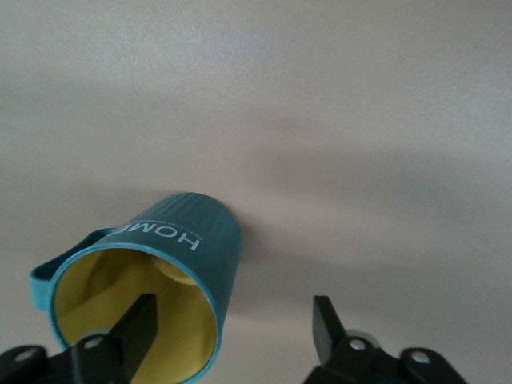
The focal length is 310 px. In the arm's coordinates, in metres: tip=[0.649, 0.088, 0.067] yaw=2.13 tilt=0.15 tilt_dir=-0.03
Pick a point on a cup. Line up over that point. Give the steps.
Cup: pixel (177, 252)
Going straight down, the gripper lands at: (250, 249)
Gap right in the picture ≈ -0.024 m
Gap up in the picture ≈ 0.039 m
Picture right, in the arm's axes = (cos(yaw), sin(yaw)) = (cos(2.13), sin(2.13)) = (-0.531, 0.848)
Picture up, in the arm's axes = (-sin(yaw), cos(yaw)) = (-0.848, -0.531)
Move = gap right * picture right + gap up * picture up = -0.024 * (-0.531, 0.848) + 0.039 * (-0.848, -0.531) = (-0.020, -0.041) m
Target = tip + move = (0.649, 0.088) + (-0.020, -0.041) = (0.629, 0.047) m
Distance to move = sqrt((-0.020)^2 + (-0.041)^2) = 0.046 m
Lined up to begin with (within 0.02 m)? 0.046 >= 0.02, so no
